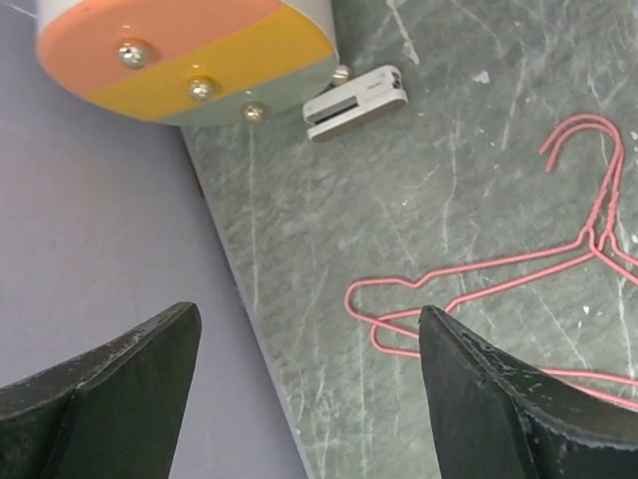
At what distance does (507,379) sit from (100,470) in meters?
0.08

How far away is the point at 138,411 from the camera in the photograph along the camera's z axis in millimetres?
111

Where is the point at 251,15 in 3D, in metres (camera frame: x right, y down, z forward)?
(-0.047, -0.158, 0.365)

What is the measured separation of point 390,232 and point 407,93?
0.14 m

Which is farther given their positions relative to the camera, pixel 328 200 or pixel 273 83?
pixel 328 200

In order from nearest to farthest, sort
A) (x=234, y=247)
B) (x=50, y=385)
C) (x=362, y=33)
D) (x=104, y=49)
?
(x=50, y=385) → (x=104, y=49) → (x=362, y=33) → (x=234, y=247)

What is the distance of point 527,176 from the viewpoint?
1.452 feet

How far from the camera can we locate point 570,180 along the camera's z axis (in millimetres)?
426

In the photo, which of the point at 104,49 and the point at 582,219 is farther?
the point at 582,219

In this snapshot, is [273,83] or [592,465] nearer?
[592,465]

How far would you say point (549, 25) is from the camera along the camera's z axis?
440mm

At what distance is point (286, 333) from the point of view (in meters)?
0.55

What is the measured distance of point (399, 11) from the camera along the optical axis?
1.666ft

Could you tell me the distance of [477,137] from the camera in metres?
0.47

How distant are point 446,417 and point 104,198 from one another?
47.1 centimetres

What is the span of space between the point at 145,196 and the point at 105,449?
1.651 feet

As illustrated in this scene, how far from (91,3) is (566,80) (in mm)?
370

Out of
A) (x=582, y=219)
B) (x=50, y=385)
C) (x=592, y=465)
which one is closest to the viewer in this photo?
(x=592, y=465)

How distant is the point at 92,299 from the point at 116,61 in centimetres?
20.1

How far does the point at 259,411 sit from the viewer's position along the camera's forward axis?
0.56 metres

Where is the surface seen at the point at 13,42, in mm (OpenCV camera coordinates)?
(-303, -195, 515)

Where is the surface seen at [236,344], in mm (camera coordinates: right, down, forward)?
(-92, 118, 577)

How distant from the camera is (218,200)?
0.61 meters
